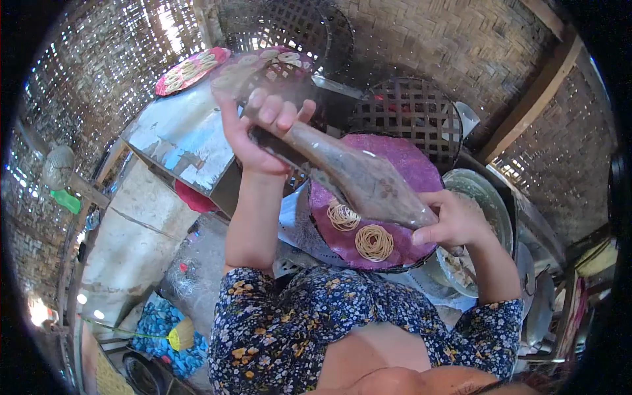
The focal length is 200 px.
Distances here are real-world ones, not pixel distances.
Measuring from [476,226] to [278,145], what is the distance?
269 mm

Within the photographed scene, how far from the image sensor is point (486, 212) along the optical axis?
576 millimetres

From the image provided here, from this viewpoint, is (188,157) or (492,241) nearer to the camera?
(492,241)

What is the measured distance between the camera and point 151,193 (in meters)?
0.813

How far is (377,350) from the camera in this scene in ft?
0.612

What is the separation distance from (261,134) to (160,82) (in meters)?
0.844

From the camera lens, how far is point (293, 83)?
1.731 ft

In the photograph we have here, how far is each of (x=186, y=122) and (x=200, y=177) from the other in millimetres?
233

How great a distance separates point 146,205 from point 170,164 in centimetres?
65.5

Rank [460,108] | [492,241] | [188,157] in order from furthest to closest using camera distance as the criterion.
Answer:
[460,108] > [188,157] > [492,241]

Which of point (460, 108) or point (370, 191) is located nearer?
point (370, 191)

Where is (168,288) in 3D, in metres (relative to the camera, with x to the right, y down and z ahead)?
(-1.115, 0.679, 1.109)

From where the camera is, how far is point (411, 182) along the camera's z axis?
473mm

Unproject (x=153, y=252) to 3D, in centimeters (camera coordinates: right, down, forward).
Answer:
(-108.4, 35.5, 98.6)

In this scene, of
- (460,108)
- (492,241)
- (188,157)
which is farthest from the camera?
(460,108)

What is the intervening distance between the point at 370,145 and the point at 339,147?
1.089 ft

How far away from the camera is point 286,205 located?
0.650m

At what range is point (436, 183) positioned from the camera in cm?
46.8

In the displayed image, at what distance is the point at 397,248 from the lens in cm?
39.3

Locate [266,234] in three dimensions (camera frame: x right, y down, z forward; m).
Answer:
(-0.072, 0.053, 0.284)

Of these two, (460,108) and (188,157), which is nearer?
(188,157)

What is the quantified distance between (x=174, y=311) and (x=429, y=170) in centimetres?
176.6

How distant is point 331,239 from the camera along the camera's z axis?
39.4 cm
